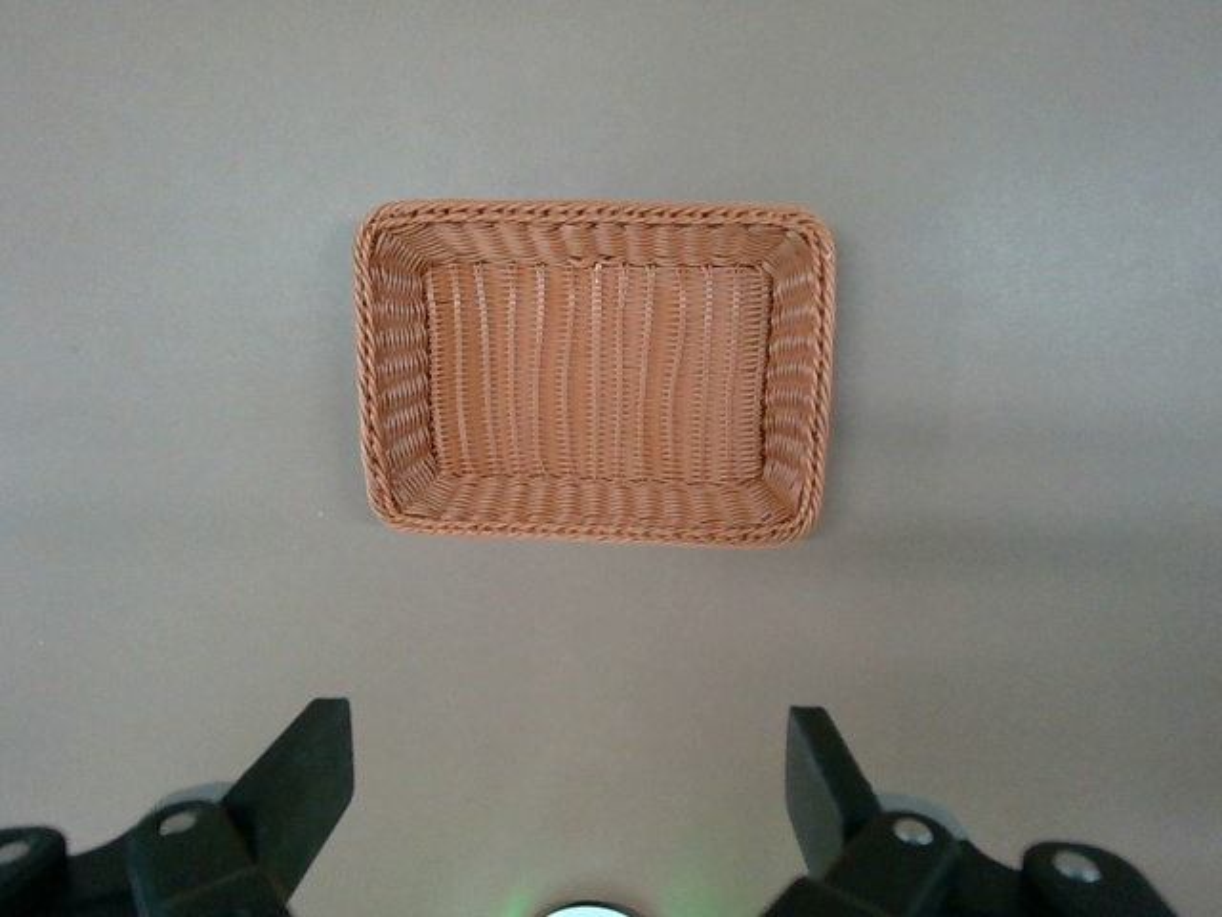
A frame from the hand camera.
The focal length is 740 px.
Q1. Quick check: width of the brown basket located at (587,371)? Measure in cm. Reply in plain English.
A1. To fit around the brown basket located at (587,371), the fingers should spread 24.5 centimetres.

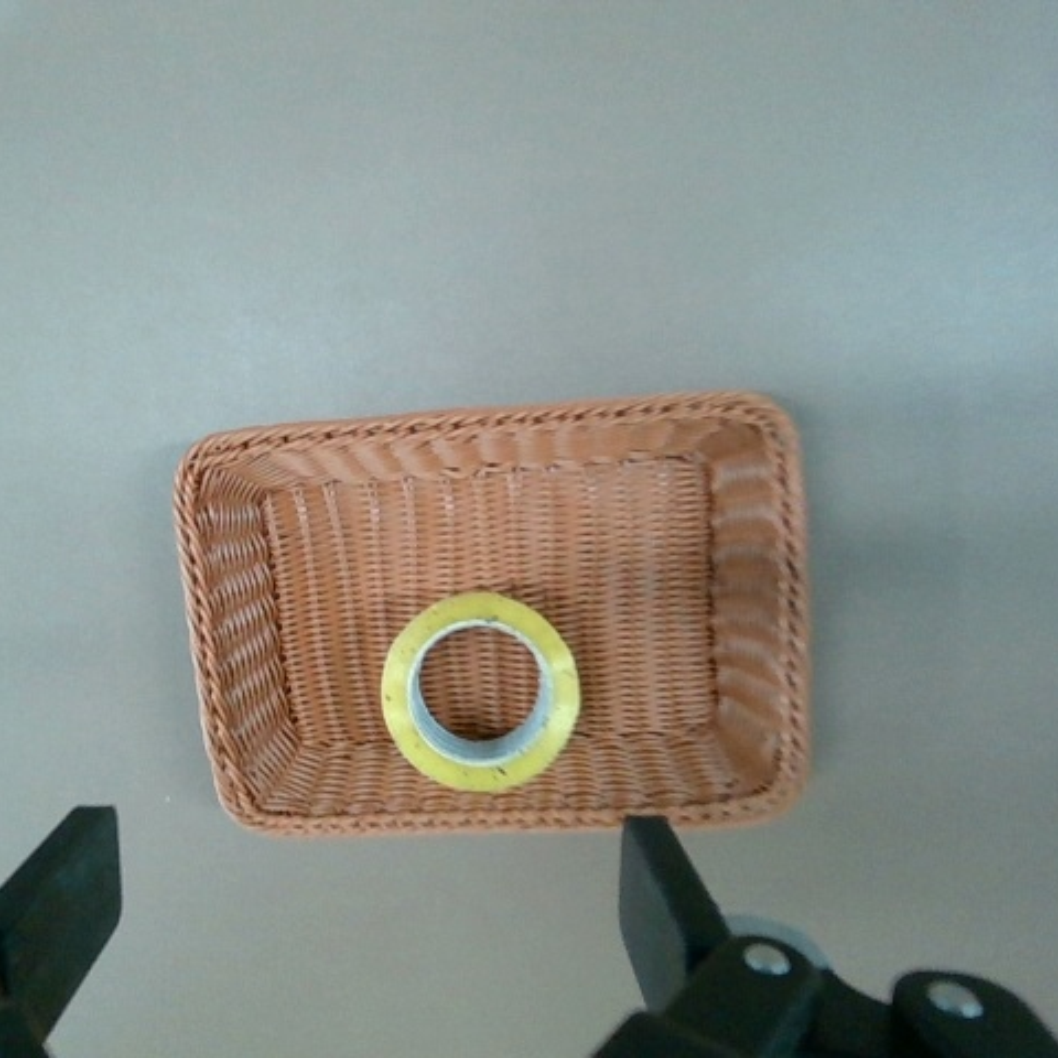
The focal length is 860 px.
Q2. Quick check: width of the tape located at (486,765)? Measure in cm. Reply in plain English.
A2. To fit around the tape located at (486,765), the fingers should spread 11.3 centimetres.

